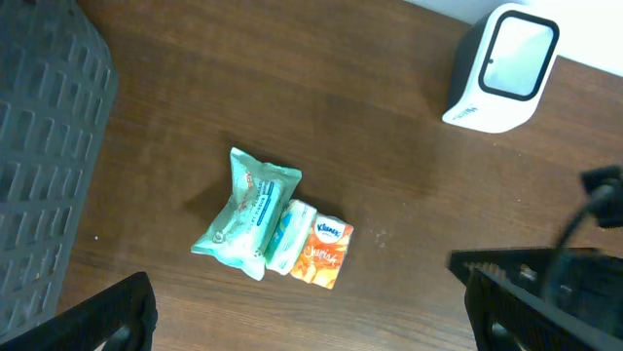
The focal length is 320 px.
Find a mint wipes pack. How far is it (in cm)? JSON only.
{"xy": [235, 240], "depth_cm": 32.0}
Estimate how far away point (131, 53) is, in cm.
36.1
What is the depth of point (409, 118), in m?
0.402
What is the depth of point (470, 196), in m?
0.407
